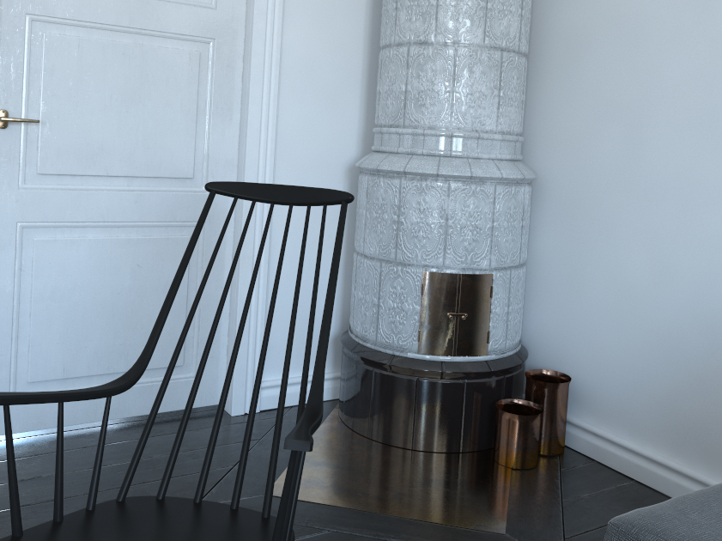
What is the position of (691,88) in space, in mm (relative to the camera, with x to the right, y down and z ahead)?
(1110, -606, 2458)

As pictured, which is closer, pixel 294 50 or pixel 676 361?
pixel 676 361

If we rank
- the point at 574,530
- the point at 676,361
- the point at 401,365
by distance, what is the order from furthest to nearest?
the point at 401,365
the point at 676,361
the point at 574,530

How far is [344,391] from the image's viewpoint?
10.2 feet

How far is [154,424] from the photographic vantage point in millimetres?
3000

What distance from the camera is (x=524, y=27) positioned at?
2831 mm

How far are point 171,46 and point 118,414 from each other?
4.60 ft

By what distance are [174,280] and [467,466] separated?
4.67 feet

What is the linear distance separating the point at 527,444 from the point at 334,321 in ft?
3.25

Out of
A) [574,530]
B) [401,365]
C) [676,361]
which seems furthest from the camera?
[401,365]

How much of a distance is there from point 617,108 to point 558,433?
1.23 metres

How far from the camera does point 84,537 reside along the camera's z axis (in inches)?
58.3

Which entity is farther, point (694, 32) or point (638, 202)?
point (638, 202)

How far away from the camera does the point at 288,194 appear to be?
1.92 m

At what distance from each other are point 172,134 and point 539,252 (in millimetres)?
1540

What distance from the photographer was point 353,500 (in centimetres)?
248

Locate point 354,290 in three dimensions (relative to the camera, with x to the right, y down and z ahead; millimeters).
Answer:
(-27, 78, 3085)

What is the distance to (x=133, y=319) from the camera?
293 cm

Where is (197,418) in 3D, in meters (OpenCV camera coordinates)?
(-0.64, 0.57, 3.08)

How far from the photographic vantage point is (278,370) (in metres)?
3.24

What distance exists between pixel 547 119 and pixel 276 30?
1.15 meters

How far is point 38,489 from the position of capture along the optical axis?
96.3 inches

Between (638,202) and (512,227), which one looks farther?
(512,227)
